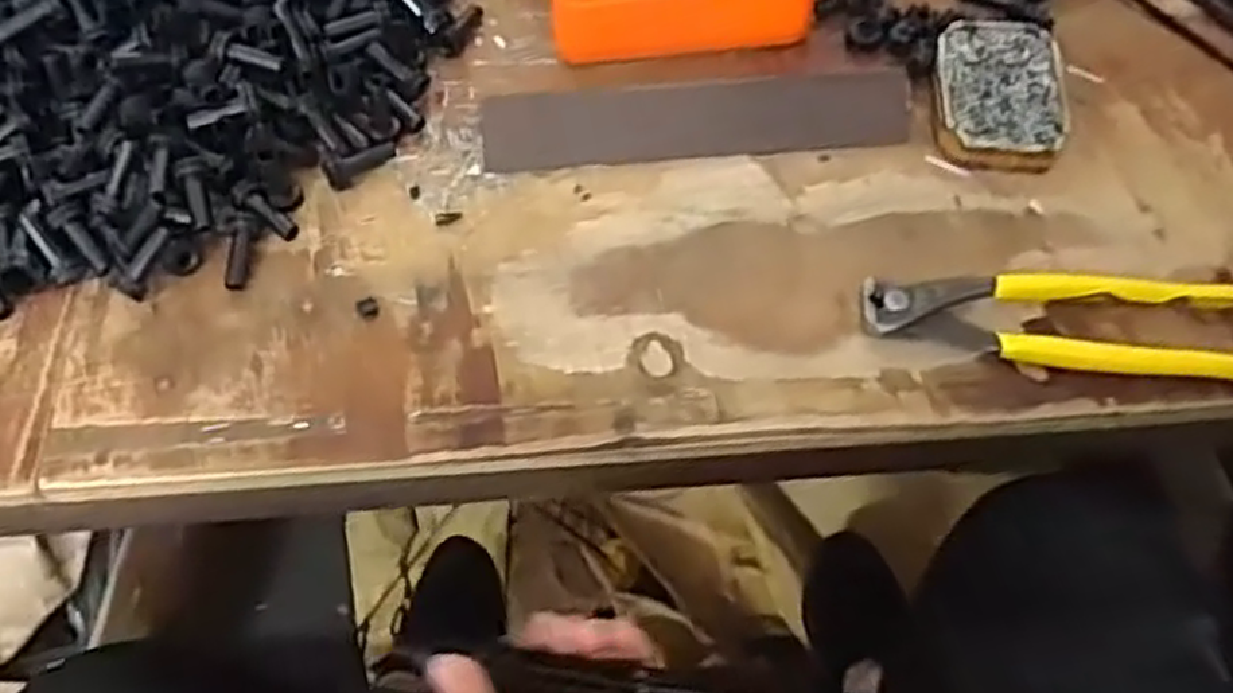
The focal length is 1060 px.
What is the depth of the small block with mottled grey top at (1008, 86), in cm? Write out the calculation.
Endpoints: (1002, 20), (1002, 169)
Real size ≈ 7.7 cm
Apparent size = 169 - 20 = 149 px
Distance from the camera = focal length × real size / apparent size = 1060 × 7.7 / 149 = 54.8 cm
